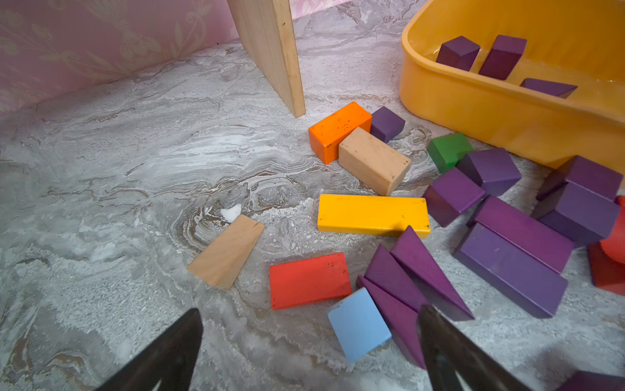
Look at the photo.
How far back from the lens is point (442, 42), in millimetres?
286mm
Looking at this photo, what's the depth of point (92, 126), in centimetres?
31.1cm
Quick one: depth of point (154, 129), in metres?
0.292m
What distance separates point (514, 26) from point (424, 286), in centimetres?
30.2cm
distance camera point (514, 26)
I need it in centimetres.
25.0cm
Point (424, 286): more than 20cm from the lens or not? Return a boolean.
False
